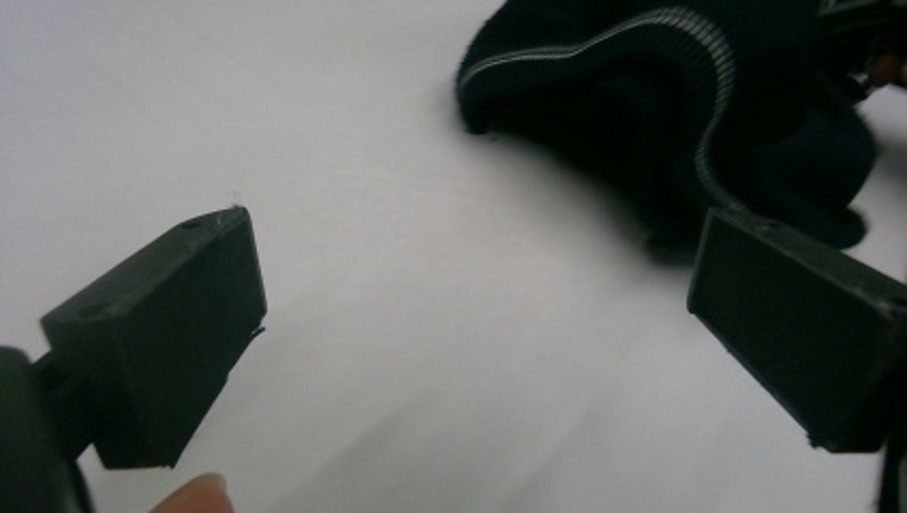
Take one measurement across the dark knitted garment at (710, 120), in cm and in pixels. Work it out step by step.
Real size ≈ 17.4 cm
Edges: (462, 114), (862, 125)
Apparent size = √((862 - 462)² + (125 - 114)²) = 400 px
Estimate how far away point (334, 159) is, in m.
0.201
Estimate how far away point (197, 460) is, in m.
0.110
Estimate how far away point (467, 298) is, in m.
0.158
